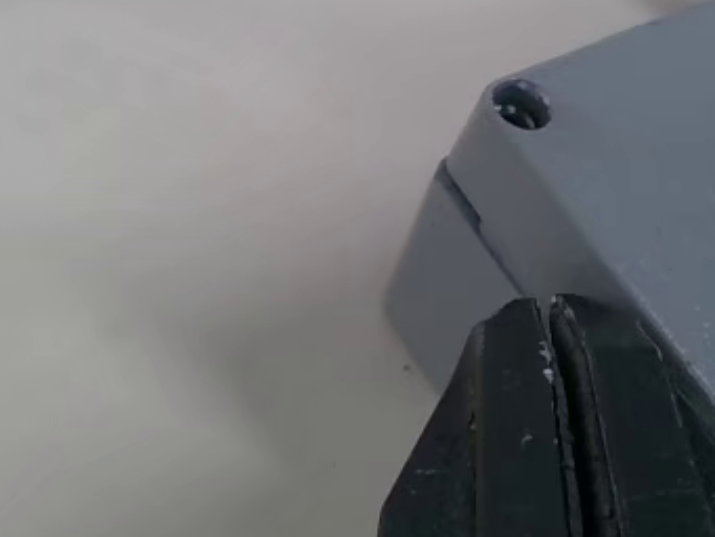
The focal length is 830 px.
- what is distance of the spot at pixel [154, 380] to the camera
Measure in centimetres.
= 13.5
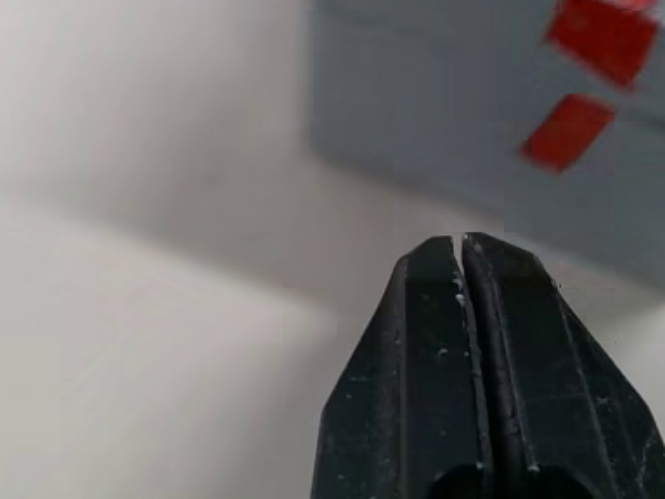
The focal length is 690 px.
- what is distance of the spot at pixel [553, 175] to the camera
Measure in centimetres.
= 9.7
